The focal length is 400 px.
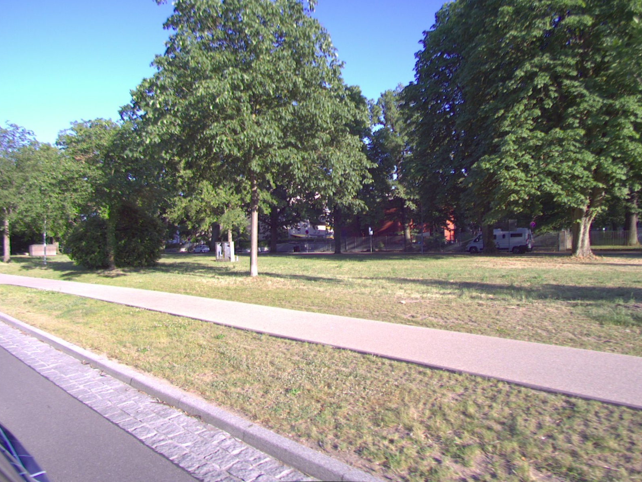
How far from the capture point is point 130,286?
13493 mm

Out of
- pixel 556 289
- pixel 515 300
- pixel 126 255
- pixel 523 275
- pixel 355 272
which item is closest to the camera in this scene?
pixel 515 300

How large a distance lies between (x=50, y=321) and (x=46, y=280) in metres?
12.2

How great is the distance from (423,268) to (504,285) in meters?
7.16

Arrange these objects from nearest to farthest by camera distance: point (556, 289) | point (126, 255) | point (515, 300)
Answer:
point (515, 300) → point (556, 289) → point (126, 255)

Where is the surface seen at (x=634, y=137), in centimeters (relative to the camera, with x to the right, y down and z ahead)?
(1223, -393, 1552)

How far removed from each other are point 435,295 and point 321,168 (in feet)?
18.5

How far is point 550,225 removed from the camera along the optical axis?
3906 centimetres

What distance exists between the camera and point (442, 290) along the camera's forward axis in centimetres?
987

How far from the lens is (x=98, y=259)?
64.4 ft

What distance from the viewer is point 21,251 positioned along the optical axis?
7323cm

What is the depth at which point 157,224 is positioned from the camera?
22035 millimetres

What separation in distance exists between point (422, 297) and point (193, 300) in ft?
17.2

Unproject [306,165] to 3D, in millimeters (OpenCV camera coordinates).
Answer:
(-392, -2016, 11030)

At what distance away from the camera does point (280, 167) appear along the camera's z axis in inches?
454

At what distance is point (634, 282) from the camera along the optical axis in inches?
417

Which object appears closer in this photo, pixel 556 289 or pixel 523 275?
pixel 556 289

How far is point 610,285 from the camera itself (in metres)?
10.1

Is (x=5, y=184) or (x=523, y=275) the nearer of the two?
(x=523, y=275)

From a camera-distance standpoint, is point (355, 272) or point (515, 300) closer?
point (515, 300)

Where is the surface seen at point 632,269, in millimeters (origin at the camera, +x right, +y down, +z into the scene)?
(11447, 1016, 14646)

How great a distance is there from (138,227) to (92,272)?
124 inches

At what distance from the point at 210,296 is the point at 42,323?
363cm
